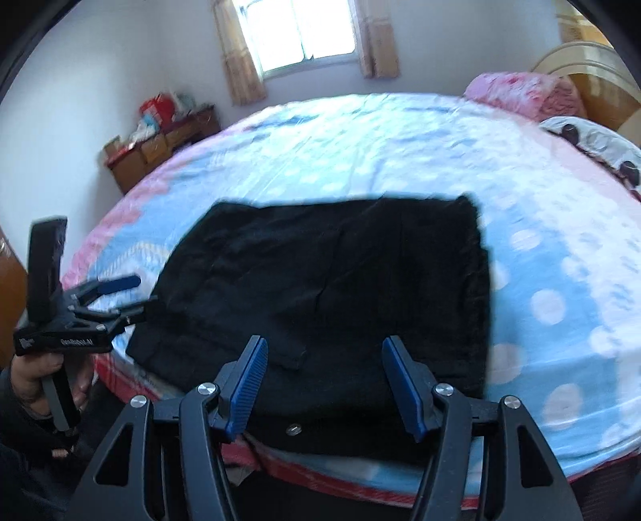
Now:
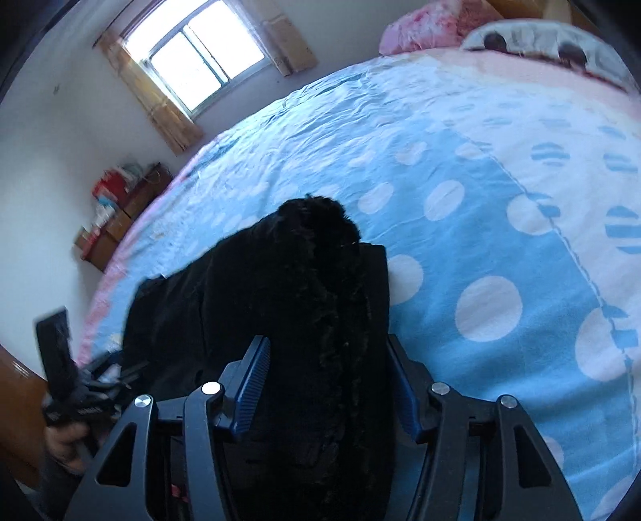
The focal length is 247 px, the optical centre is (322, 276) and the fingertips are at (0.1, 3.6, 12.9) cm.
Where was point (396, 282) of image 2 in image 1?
[495, 276]
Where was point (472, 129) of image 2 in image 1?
[546, 204]
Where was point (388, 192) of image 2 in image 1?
[487, 220]
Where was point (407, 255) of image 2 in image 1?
[501, 262]
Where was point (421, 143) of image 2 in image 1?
[511, 197]
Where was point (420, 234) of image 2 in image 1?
[508, 253]
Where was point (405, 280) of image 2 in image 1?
[500, 277]
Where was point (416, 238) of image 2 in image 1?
[506, 254]
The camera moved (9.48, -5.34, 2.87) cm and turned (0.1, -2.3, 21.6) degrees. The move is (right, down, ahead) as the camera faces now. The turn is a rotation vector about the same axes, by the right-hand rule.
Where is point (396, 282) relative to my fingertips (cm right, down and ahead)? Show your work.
In image 1: (495, 276)
Lens distortion: too large to triangulate
Estimated depth ≈ 12.4 cm
Right of the camera = (x - centre x) * depth / focal length = (396 - 322) * 12.4 / 247 = 3.7 cm
Down from the camera = (y - centre y) * depth / focal length = (282 - 276) * 12.4 / 247 = 0.3 cm
Offset = (right, down, depth) - fingertips = (3.7, 0.3, 12.4) - (0.1, 3.6, 12.9) = (3.6, -3.3, -0.5) cm
If I closed now, would that point be between the fingertips? no
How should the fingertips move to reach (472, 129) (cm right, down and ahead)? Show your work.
In image 1: (546, 204)
Lens distortion: too large to triangulate
Estimated depth ≈ 15.4 cm
Right of the camera ≈ 12.8 cm
Down from the camera ≈ -12.5 cm
Offset = (right, down, depth) - fingertips = (12.8, -12.5, 15.4) - (0.1, 3.6, 12.9) = (12.7, -16.1, 2.5) cm
If I closed now, would that point be between the fingertips? no
